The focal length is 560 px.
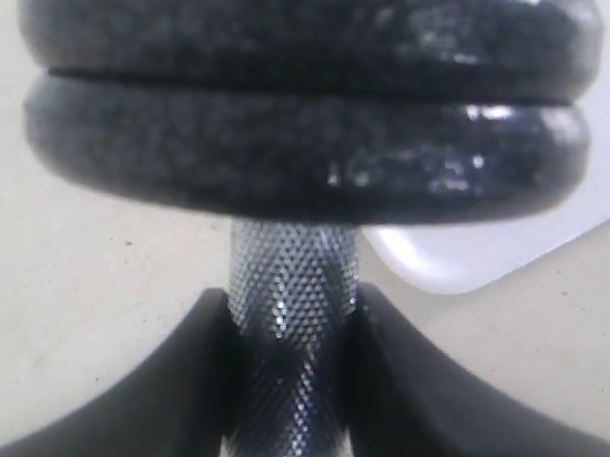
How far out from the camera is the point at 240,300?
10.3 cm

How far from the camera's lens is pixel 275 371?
0.101 metres

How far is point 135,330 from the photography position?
9.98 inches

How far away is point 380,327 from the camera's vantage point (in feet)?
0.326

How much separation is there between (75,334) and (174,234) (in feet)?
0.208

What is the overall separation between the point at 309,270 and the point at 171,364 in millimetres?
28

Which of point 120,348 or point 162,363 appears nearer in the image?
point 162,363

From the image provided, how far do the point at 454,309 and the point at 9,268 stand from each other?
213 millimetres

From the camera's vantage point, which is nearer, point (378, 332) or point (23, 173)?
point (378, 332)

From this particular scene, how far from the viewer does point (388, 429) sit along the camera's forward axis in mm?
85

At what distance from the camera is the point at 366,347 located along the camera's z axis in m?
0.100

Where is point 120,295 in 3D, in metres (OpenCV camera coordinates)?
(-0.086, 0.031, 0.261)

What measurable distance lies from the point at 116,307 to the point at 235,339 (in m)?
0.172

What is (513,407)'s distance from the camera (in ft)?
0.249

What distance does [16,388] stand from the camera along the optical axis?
24.9cm

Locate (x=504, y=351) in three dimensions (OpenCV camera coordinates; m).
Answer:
(0.082, 0.050, 0.238)

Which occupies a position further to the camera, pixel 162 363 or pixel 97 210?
pixel 97 210

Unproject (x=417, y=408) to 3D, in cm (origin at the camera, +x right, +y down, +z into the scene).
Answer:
(1.4, 2.3, 7.5)

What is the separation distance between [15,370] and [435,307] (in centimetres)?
19.0

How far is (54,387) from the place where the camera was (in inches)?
9.75
